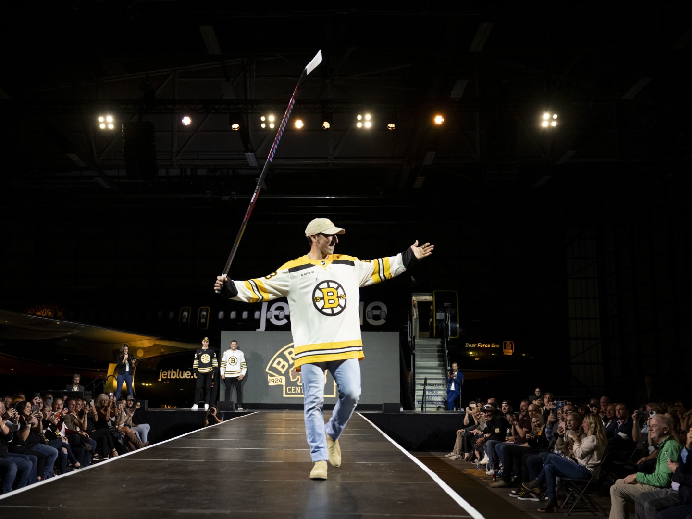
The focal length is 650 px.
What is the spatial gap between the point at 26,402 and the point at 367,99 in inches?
302

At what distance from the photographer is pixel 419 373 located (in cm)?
1763

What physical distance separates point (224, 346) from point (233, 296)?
12107 mm

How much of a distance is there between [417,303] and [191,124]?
7.34 m

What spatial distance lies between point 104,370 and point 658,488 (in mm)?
17940

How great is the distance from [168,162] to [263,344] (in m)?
4.87

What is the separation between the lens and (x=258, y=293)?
4086 mm

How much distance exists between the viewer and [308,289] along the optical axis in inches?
158

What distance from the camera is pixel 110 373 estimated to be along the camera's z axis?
50.8 ft

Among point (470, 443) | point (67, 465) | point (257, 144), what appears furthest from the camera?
point (257, 144)

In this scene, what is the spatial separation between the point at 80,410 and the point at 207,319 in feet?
30.2

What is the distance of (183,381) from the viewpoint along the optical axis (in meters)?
19.0

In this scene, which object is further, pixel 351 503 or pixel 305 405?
pixel 305 405

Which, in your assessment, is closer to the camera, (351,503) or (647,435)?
(351,503)

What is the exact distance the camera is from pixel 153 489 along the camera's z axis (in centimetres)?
308

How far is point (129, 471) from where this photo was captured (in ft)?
11.9

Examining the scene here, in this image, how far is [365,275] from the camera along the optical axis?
426cm

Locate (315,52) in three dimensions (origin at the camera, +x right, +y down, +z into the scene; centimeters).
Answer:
(-52, -349, 1100)

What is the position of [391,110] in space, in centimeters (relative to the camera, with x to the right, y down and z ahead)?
(86, -280, 1235)

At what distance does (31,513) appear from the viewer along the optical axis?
244 centimetres

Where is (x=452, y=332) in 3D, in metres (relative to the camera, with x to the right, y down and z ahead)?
(2.86, 1.95, 17.58)

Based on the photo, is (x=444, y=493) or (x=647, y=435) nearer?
(x=444, y=493)

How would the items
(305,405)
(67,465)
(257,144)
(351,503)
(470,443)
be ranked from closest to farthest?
1. (351,503)
2. (305,405)
3. (67,465)
4. (470,443)
5. (257,144)
